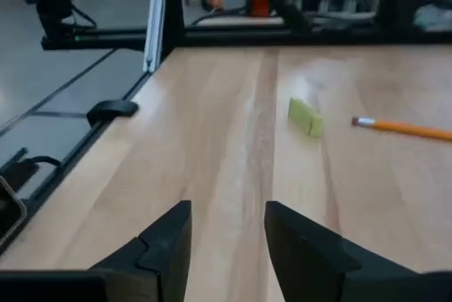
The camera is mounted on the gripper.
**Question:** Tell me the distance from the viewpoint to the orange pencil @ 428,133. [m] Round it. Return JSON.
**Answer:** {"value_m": 0.26}

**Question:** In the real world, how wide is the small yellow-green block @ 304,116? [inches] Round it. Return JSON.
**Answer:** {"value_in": 1}

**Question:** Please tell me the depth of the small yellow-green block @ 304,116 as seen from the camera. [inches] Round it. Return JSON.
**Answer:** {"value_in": 11}

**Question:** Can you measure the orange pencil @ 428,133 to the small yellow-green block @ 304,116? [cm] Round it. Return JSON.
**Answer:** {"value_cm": 11}

